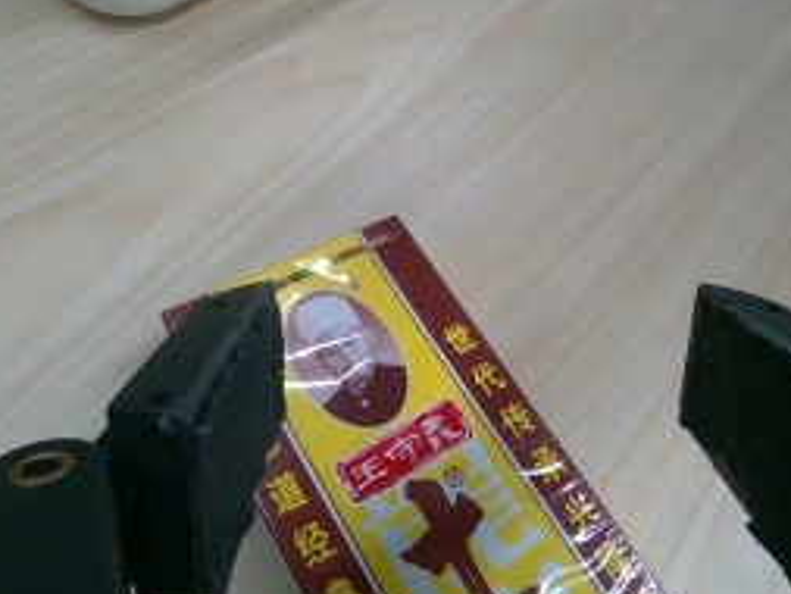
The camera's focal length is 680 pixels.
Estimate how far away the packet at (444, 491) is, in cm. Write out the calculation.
Actual size ≈ 5.6 cm
Endpoints: (303, 591), (541, 424)
Size in pixels = √((541 - 303)² + (591 - 424)²) = 291 px
Distance from the camera = focal length × actual size / size in pixels = 680 × 5.6 / 291 = 13.1 cm
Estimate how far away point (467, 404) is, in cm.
14.1
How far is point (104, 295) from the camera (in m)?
0.166
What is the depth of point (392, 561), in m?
0.122
